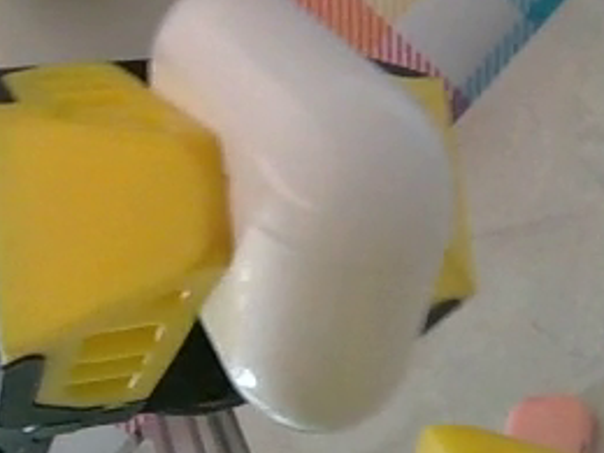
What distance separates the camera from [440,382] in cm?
60.5

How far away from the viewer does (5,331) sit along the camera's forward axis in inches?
4.42

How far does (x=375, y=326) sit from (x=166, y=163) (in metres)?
0.03

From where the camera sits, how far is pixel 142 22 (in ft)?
0.60

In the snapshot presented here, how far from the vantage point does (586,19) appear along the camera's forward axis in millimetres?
726

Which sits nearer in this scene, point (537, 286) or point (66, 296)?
point (66, 296)

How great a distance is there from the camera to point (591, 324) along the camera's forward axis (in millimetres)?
544

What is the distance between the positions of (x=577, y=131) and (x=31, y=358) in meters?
0.59

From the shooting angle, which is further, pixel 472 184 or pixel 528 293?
pixel 472 184

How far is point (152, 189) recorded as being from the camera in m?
0.10

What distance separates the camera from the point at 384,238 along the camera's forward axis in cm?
9.4

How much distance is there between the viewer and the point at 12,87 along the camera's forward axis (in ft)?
0.42

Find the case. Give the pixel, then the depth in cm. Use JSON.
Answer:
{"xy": [312, 198], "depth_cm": 9.3}

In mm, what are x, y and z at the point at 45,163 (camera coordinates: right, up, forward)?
(-31, 8, 109)

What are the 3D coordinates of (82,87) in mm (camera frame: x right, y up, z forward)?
(-32, 20, 129)

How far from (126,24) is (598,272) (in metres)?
0.44

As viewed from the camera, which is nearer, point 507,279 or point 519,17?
point 507,279
